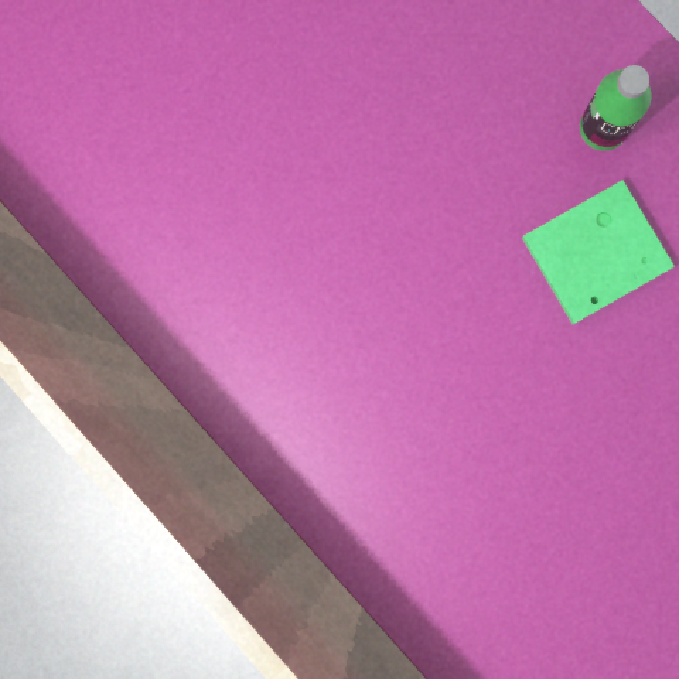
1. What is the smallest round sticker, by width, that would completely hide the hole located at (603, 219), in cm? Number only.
1.8
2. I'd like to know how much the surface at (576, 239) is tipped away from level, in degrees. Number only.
0
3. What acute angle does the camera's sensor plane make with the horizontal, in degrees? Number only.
6
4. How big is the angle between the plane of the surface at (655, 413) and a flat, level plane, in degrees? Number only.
0
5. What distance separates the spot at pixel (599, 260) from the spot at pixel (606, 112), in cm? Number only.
17.1
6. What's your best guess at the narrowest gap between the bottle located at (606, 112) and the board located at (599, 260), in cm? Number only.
4.0
